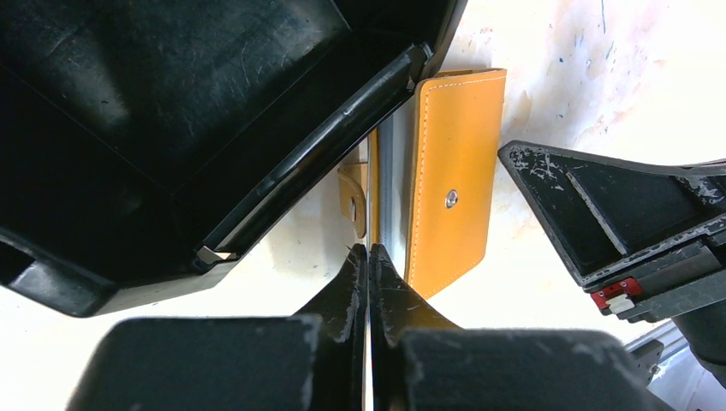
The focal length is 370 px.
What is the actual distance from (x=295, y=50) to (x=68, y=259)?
107mm

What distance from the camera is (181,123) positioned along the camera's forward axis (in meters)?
0.135

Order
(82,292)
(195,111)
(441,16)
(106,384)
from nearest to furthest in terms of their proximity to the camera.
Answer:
1. (106,384)
2. (82,292)
3. (441,16)
4. (195,111)

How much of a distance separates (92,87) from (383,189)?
0.107 meters

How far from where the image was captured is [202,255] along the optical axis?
112 millimetres

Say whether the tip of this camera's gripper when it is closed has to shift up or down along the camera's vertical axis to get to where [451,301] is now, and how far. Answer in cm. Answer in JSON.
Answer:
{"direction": "down", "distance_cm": 4.5}

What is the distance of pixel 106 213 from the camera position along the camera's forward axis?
94 millimetres

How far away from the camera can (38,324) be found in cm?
13.9

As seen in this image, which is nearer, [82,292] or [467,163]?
[82,292]

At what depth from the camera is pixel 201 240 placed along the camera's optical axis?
112mm

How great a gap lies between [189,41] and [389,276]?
0.105m

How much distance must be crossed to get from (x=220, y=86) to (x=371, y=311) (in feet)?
0.335

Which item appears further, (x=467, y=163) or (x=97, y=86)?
(x=467, y=163)

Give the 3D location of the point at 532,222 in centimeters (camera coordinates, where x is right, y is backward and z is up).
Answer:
(11.3, -25.6, -1.2)

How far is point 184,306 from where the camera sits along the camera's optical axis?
0.163 meters

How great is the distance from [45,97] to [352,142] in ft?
0.321

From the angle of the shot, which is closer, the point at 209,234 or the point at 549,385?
the point at 549,385

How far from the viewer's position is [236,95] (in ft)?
0.459

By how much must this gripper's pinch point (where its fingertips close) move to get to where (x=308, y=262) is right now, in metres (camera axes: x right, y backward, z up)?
(-0.030, -0.035, -0.009)

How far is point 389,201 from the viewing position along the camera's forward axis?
0.155 metres

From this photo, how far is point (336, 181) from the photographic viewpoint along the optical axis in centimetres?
17.6

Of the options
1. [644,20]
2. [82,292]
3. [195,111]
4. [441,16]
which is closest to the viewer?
[82,292]

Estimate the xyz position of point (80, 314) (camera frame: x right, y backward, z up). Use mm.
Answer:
(-57, -72, -21)

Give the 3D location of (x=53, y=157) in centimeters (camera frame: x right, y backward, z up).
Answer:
(-8.2, -9.5, 1.2)

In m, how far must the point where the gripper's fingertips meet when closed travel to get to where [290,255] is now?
0.048

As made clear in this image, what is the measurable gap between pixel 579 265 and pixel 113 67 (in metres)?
0.208

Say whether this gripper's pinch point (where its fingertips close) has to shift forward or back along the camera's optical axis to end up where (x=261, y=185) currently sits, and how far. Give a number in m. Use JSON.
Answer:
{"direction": "back", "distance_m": 0.035}
